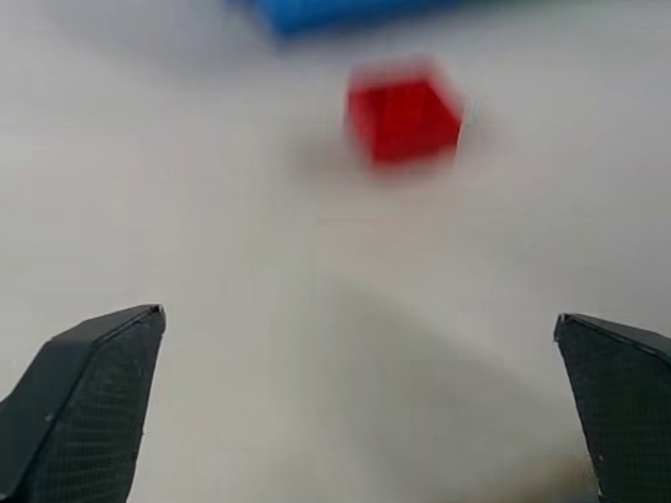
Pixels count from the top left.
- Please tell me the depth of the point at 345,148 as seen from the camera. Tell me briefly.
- Looks like 8.1 inches.
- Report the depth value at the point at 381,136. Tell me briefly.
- Looks like 8.0 inches.
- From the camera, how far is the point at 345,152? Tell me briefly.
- Somewhere near 8.0 inches.
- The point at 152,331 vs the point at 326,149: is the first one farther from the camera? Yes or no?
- No
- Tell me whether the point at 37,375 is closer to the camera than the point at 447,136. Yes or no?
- Yes
